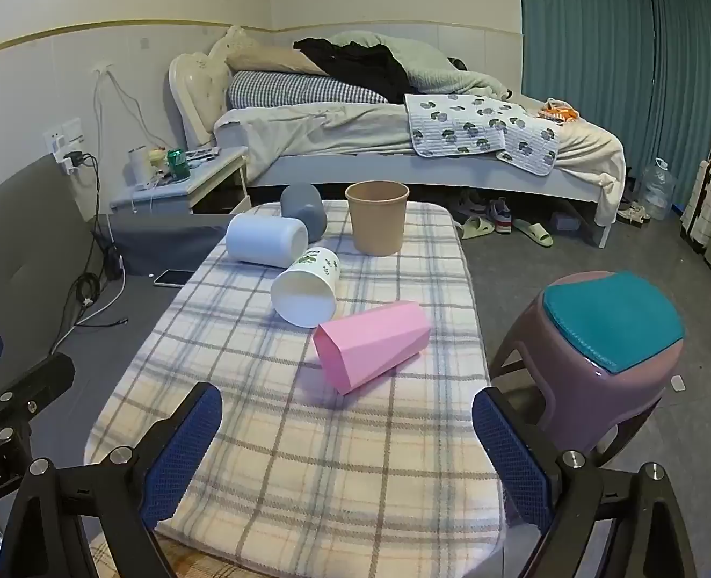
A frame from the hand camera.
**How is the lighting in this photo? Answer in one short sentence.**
The room is lit well enough to see the objects on the table clearly, with darker areas under the bed.

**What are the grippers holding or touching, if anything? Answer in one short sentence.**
The grippers don't appear to be holding anything.

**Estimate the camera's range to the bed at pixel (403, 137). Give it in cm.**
The distance between the lens and the bed at pixel (403, 137) is 127.8 cm.

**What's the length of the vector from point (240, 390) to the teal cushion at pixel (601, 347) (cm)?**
The direct distance between point (240, 390) and the teal cushion at pixel (601, 347) works out to 45.6 cm.

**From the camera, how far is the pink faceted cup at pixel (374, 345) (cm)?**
The distance between the lens and the pink faceted cup at pixel (374, 345) is 27.2 cm.

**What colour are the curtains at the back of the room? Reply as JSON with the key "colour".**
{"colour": "teal"}

